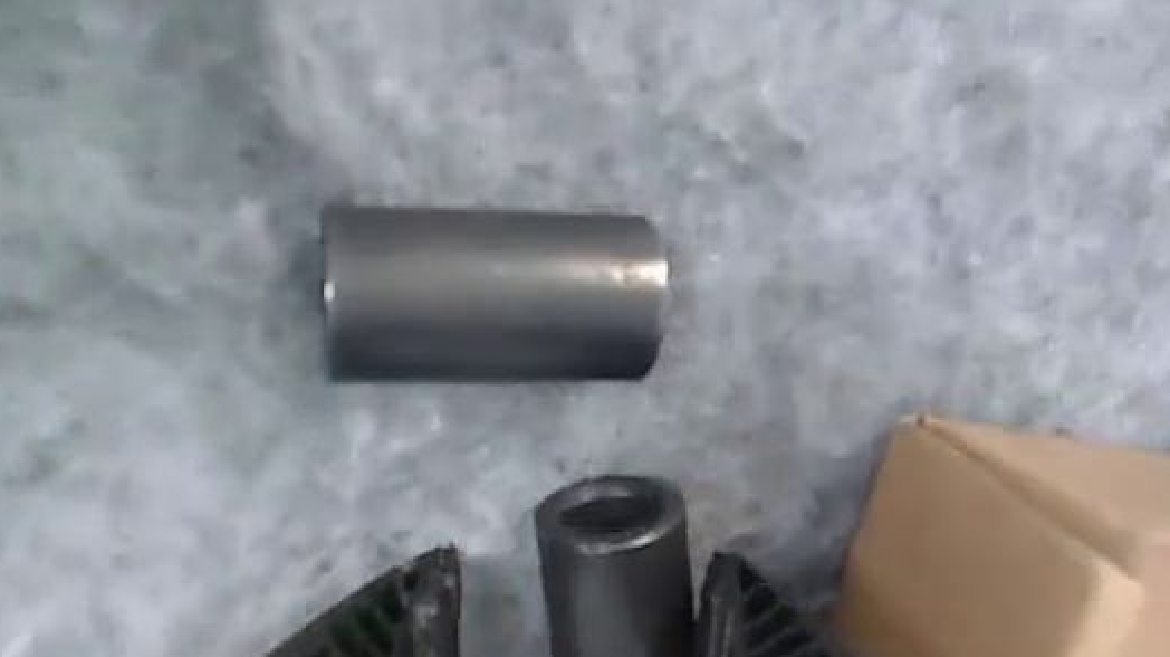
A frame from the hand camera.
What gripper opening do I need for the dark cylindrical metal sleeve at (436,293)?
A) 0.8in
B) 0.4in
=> A) 0.8in
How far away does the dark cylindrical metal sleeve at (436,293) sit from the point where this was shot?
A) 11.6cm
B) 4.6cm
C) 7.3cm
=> A) 11.6cm
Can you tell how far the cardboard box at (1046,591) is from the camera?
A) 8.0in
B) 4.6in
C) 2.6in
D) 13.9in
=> B) 4.6in
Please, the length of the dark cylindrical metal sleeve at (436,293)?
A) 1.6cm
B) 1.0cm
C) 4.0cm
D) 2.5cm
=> C) 4.0cm
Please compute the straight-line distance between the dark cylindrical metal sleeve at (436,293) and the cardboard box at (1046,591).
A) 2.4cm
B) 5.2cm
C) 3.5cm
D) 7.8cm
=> D) 7.8cm
